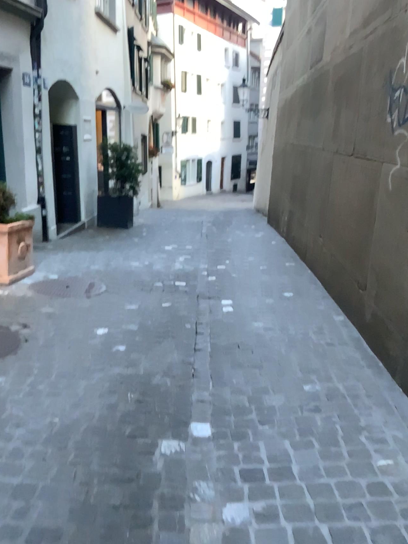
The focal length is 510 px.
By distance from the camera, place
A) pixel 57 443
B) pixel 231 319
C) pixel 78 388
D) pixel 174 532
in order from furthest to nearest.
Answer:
pixel 231 319, pixel 78 388, pixel 57 443, pixel 174 532

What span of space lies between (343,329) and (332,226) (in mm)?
1288

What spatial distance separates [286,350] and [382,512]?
1.61 m

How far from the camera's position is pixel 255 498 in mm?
1923

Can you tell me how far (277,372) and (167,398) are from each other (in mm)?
726

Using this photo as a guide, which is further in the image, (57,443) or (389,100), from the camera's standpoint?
(389,100)

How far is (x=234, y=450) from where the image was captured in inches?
87.9

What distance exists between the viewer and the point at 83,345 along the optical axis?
3.39 meters

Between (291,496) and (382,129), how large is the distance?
237 centimetres

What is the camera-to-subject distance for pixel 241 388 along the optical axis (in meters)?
2.84

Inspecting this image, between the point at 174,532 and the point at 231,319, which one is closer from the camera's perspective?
the point at 174,532

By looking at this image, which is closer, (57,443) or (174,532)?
(174,532)

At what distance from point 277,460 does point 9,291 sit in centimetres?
334

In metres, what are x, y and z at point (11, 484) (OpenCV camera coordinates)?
(-0.73, 0.81, 1.94)

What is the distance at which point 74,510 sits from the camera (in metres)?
1.82

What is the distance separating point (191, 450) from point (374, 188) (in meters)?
2.18

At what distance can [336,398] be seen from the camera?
2.70 meters

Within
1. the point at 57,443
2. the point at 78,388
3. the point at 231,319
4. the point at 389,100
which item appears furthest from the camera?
the point at 231,319

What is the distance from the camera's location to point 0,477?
1983 mm

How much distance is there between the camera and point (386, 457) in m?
2.15

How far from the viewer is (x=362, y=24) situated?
12.8 feet

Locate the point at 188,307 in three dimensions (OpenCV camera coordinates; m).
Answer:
(-0.13, 0.31, 4.38)

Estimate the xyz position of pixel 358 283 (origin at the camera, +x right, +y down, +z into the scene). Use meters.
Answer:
(1.11, 0.09, 3.69)
